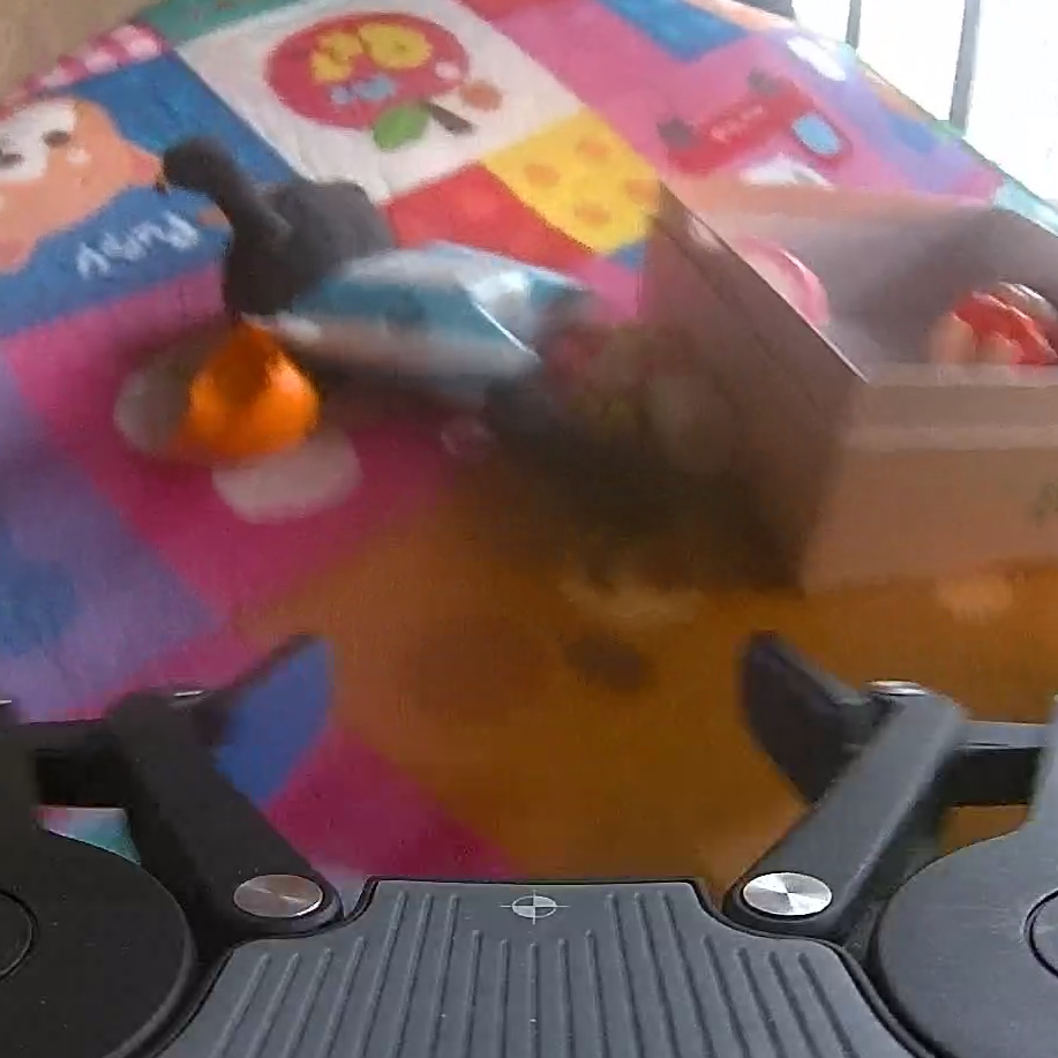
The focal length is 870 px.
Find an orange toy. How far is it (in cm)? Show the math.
Pixel: (249, 396)
Edge pixels: (240, 457), (270, 334)
Size in the image = √((270 - 240)² + (457 - 334)²) = 127 px
Physical size ≈ 4.3 cm
Depth = focal length · physical size / size in the image = 870 · 4.3 / 127 = 29.5 cm
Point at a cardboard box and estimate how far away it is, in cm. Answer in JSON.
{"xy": [884, 463], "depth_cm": 21.3}
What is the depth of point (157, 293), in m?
0.36
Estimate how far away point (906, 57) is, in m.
2.84
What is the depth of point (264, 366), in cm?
27.6
